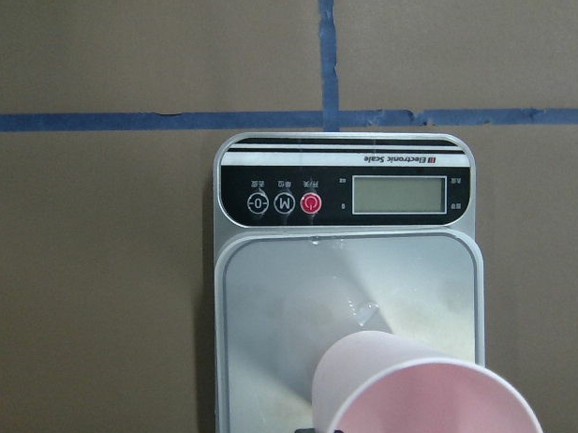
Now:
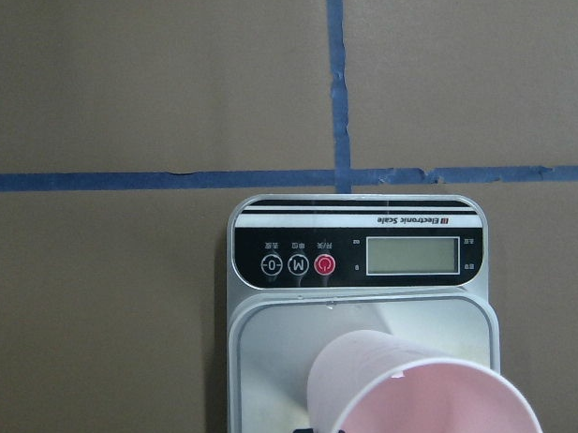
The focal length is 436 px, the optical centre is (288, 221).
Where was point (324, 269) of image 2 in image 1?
[310, 208]
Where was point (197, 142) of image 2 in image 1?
[183, 83]
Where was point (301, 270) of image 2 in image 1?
[287, 208]
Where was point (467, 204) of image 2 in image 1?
[455, 144]
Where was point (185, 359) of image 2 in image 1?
[175, 298]
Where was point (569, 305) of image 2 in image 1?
[557, 248]
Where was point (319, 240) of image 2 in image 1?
[306, 178]
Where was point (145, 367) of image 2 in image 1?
[136, 306]
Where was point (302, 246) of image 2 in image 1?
[288, 184]
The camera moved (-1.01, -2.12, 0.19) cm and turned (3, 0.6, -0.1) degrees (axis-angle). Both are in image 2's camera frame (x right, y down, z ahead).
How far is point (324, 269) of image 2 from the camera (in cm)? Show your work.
Same point in image 1: (310, 208)
Lens distortion: small
With the camera's turn undone = (310, 208) rotated by (-3, -0.6, 0.1) degrees = (305, 231)
Disparity in y = 231 - 269 = -38 px
Pixels from centre = 231 - 221 = 10 px
Depth = (focal length × move down - pixels from centre × move ahead) / disparity = (436 × (-2.12) - 10 × 0.19) / (-38) = (-924.32 - 1.9) / (-38) = -926.22 / (-38) = 24.4 cm
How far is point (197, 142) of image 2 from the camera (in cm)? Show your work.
Same point in image 1: (183, 83)
Lens distortion: small
With the camera's turn undone = (183, 83) rotated by (-3, -0.6, 0.1) degrees = (180, 107)
Disparity in y = 107 - 142 = -35 px
Pixels from centre = 107 - 221 = -114 px
Depth = (focal length × move down - pixels from centre × move ahead) / disparity = (436 × (-2.12) - (-114) × 0.19) / (-35) = (-924.32 - (-21.66)) / (-35) = -902.66 / (-35) = 25.8 cm
